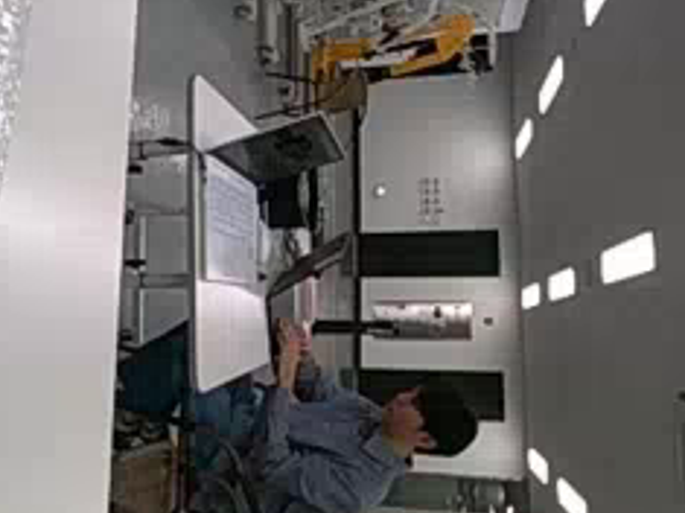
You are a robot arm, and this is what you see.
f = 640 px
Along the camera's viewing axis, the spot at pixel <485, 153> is 772 cm out.
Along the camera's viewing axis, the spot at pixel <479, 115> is 772 cm out.
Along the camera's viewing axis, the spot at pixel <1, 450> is 41 cm out.
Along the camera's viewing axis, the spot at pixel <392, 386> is 782 cm out.
